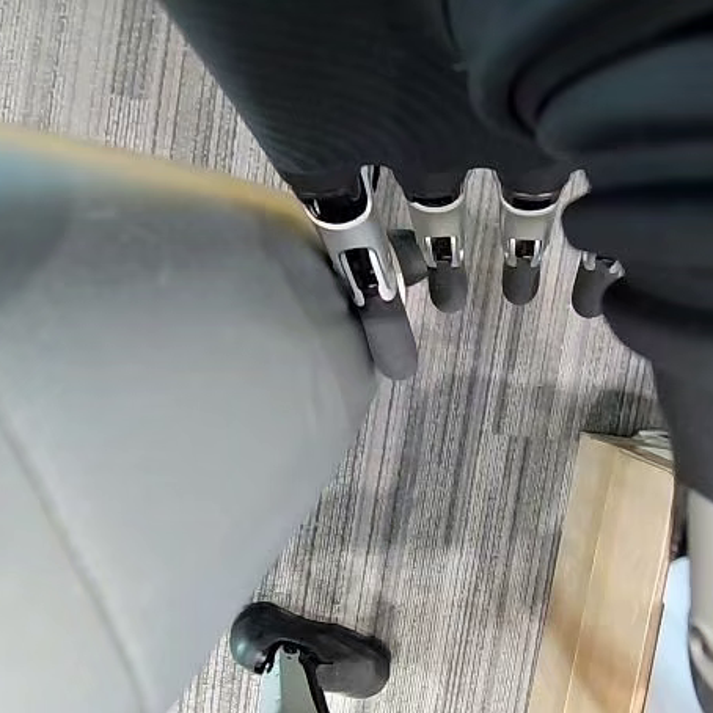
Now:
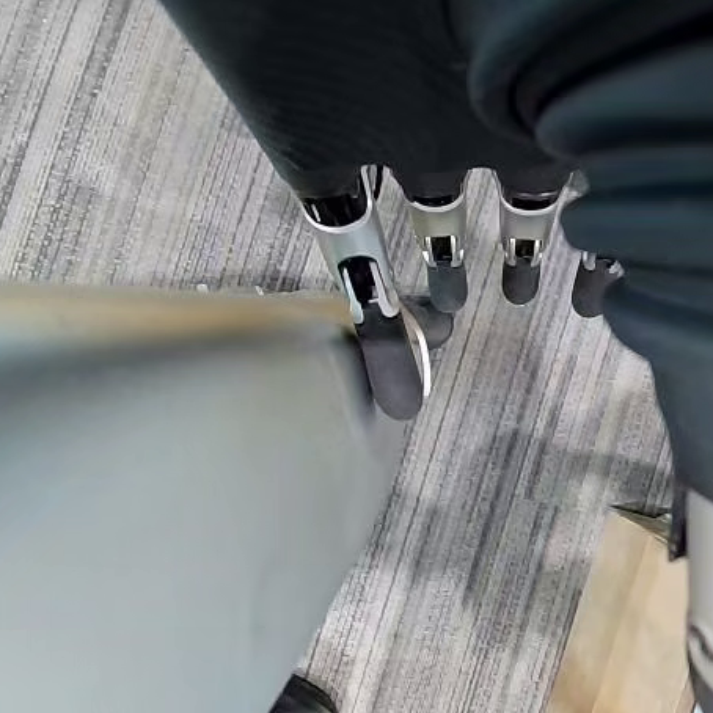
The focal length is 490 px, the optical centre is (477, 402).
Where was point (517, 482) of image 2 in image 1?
[483, 419]
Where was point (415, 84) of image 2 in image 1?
on the gripper
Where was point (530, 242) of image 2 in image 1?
on the gripper
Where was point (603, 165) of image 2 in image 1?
on the gripper
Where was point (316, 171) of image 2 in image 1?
on the gripper
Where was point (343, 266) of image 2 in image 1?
on the gripper
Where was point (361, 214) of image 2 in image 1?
on the gripper
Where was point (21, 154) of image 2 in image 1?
out of view
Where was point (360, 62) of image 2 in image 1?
on the gripper
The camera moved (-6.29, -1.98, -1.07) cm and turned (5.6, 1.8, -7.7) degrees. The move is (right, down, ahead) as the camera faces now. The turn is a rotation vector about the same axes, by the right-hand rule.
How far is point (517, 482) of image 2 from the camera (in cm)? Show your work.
Match in image 1: (483, 419)
Lens distortion: small
Without the rotation = (483, 419) rotated by (-5.6, -1.8, 7.7) degrees = (462, 467)
Parallax in x = 462 - 517 = -55 px
Pixels from centre = 462 - 477 = -15 px
Depth = (focal length · move right - pixels from centre · move ahead) / parallax = (490 · (-6.29) - (-15) · (-1.07)) / (-55) = (-3082.1 - 16.05) / (-55) = -3098.15 / (-55) = 56.3 cm
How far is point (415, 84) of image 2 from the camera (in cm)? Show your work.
Match in image 1: it moves with the camera, so can't triangulate
Depth ≈ 6.8 cm
